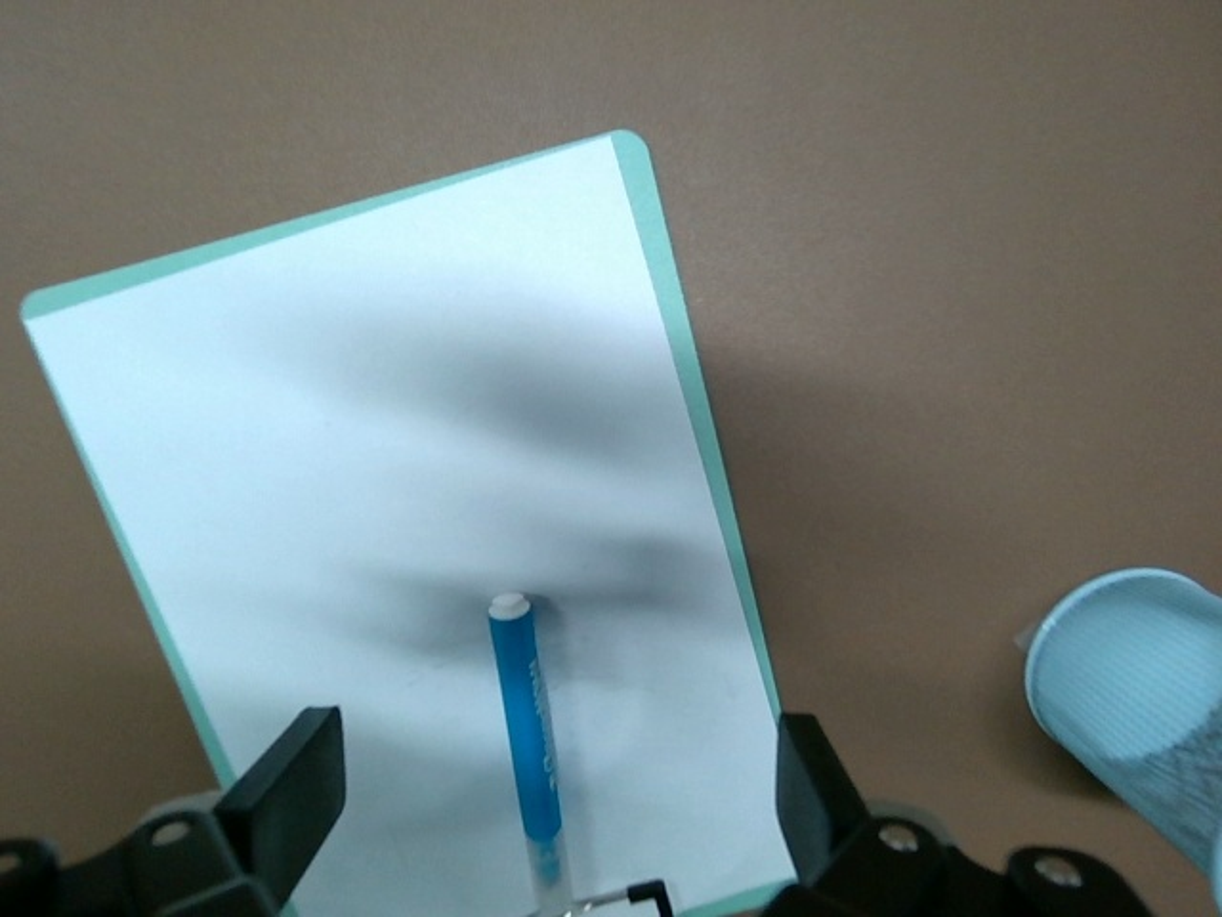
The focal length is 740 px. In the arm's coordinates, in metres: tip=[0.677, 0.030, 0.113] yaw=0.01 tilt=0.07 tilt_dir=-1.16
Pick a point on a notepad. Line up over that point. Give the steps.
Notepad: at (367, 419)
Spot straight below the gripper: (576, 568)
Offset right in the picture ≈ -0.073 m
Offset up in the picture ≈ 0.058 m
Picture right, in the arm's axes = (cos(yaw), sin(yaw)) = (cos(0.01), sin(0.01)) = (1.000, 0.010)
Picture up, in the arm's axes = (-sin(yaw), cos(yaw)) = (-0.010, 1.000)
Move = offset right × picture right + offset up × picture up = -0.073 × (1.000, 0.010) + 0.058 × (-0.010, 1.000) = (-0.074, 0.057) m
Target = tip + move = (0.677, 0.030) + (-0.074, 0.057) = (0.603, 0.087) m
Distance to move = √((-0.074)² + 0.057²) = 0.093 m
Lined up to begin with (within 0.02 m)? 0.093 ≥ 0.02, so no
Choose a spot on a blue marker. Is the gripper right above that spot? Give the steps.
Blue marker: at (510, 619)
Spot straight below the gripper: (576, 568)
Offset right in the picture ≈ -0.024 m
Offset up in the picture ≈ -0.014 m
Picture right, in the arm's axes = (cos(yaw), sin(yaw)) = (cos(0.01), sin(0.01)) = (1.000, 0.010)
Picture up, in the arm's axes = (-sin(yaw), cos(yaw)) = (-0.010, 1.000)
Move = offset right × picture right + offset up × picture up = -0.024 × (1.000, 0.010) + (-0.014) × (-0.010, 1.000) = (-0.024, -0.014) m
Target = tip + move = (0.677, 0.030) + (-0.024, -0.014) = (0.653, 0.016) m
Distance to move = √((-0.024)² + (-0.014)²) = 0.028 m
Lined up (within 0.02 m)? 0.028 ≥ 0.02, so no
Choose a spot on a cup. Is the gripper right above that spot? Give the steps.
Cup: at (1127, 654)
Spot straight below the gripper: (576, 568)
Offset right in the picture ≈ 0.187 m
Offset up in the picture ≈ -0.022 m
Picture right, in the arm's axes = (cos(yaw), sin(yaw)) = (cos(0.01), sin(0.01)) = (1.000, 0.010)
Picture up, in the arm's axes = (-sin(yaw), cos(yaw)) = (-0.010, 1.000)
Move = offset right × picture right + offset up × picture up = 0.187 × (1.000, 0.010) + (-0.022) × (-0.010, 1.000) = (0.187, -0.020) m
Target = tip + move = (0.677, 0.030) + (0.187, -0.020) = (0.864, 0.010) m
Distance to move = √(0.187² + (-0.020)²) = 0.188 m
Lined up (within 0.02 m)? 0.188 ≥ 0.02, so no
